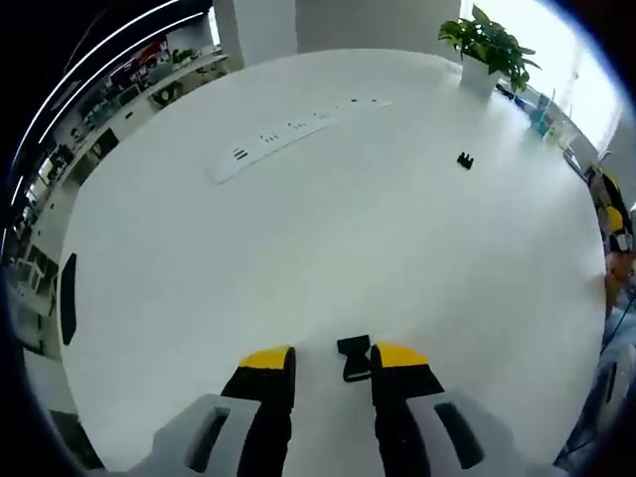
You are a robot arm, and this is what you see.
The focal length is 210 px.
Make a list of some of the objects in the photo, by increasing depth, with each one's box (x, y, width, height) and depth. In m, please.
black plastic clip: [337, 335, 34, 48], 0.112 m
black plastic clip: [457, 152, 17, 18], 0.200 m

